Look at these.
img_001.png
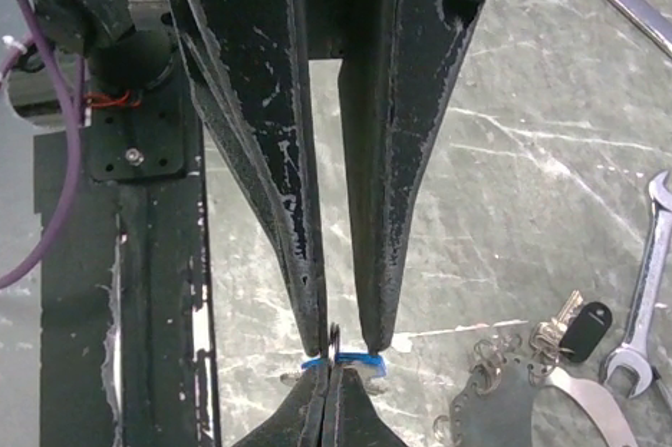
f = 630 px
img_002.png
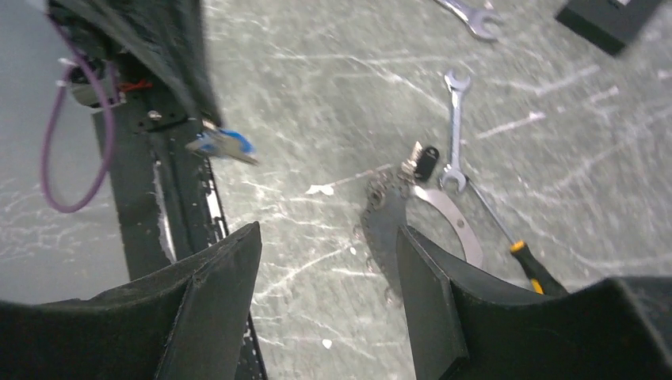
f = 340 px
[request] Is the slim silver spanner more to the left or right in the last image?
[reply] right
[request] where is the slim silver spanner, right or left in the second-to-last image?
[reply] right
